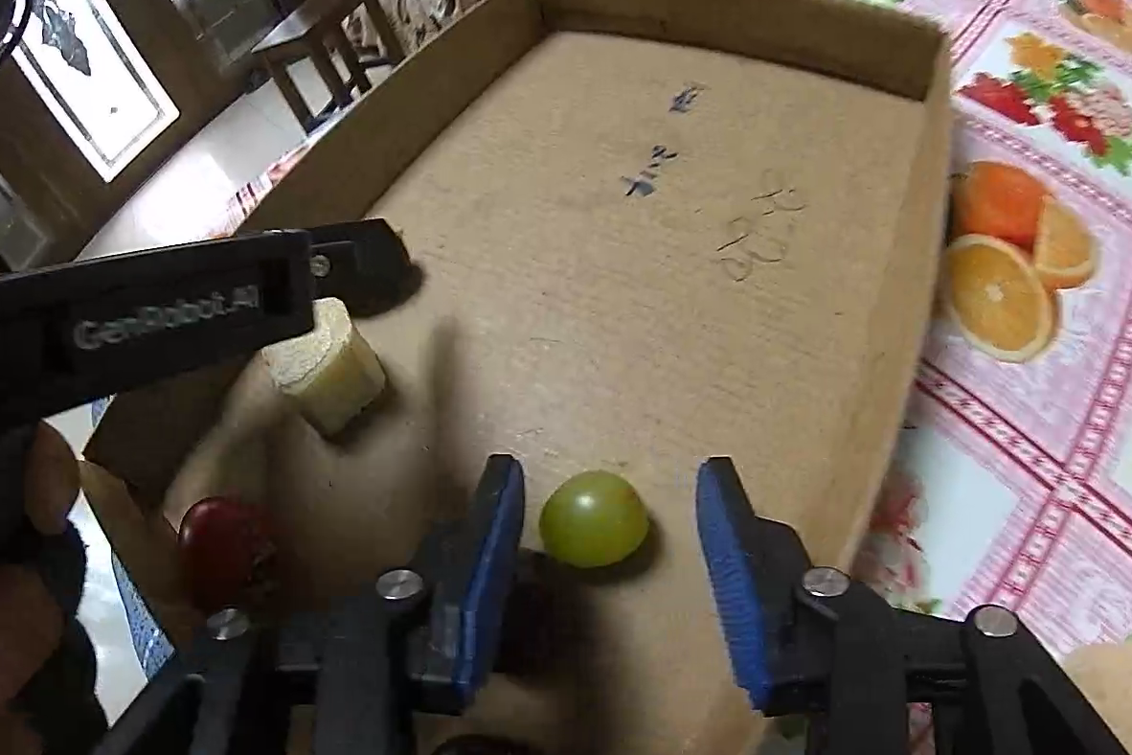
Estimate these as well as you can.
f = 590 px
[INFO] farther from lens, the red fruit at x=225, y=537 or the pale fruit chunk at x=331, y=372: The pale fruit chunk.
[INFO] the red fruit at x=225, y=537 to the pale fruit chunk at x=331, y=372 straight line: 2 in.
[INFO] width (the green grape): 1 in.
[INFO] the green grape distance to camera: 5 in.
